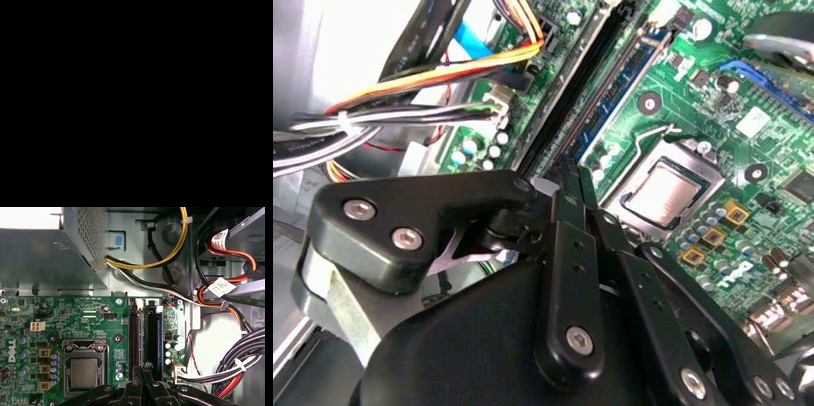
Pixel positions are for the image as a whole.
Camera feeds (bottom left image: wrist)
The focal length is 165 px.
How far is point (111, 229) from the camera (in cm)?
20.7
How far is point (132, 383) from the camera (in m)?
0.104
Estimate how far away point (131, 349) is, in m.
0.190
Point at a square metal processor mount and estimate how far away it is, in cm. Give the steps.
Position in the image: (84, 370)
Edges: (83, 358), (83, 388)
Size in pixels = 388 − 358 = 30 px
Actual size ≈ 3.4 cm
Distance = focal length × actual size / size in pixels = 165 × 3.4 / 30 = 18.7 cm
